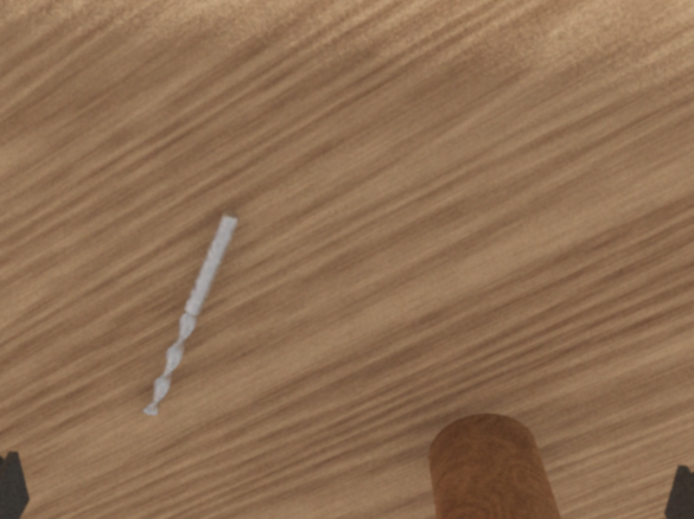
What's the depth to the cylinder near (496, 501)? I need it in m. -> The depth of the cylinder near (496, 501) is 0.155 m.
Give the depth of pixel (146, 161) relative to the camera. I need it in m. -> The camera is separated from pixel (146, 161) by 0.149 m.
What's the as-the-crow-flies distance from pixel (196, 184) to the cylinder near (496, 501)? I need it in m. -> Measured point to point, pixel (196, 184) and the cylinder near (496, 501) are 0.092 m apart.
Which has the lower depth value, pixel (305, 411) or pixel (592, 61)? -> Of pixel (305, 411) and pixel (592, 61), the camera is closer to pixel (592, 61).
